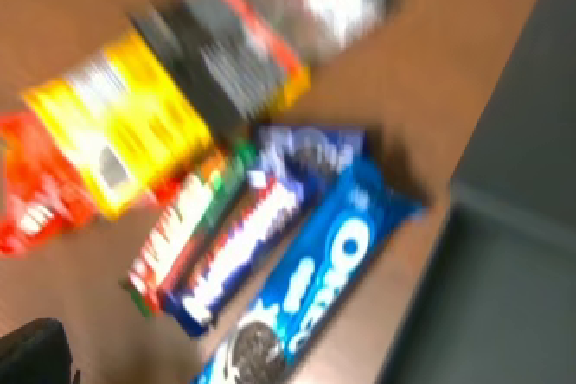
(1) How far apart sideways are the gripper tips and the crinkled red snack packet located at [49, 201], and in what direction?
[A] right 0.20 m
[B] left 0.20 m
Solution: B
(2) how far from the Oreo packet located at [360, 211] are the gripper tips right now
[A] 0.81 m
[B] 0.44 m
[C] 0.24 m
[D] 1.49 m
Solution: C
(3) Compute the distance along the gripper's forward axis from the finger tips to the crinkled red snack packet located at [49, 201].
[A] 0.27 m
[B] 0.17 m
Solution: A
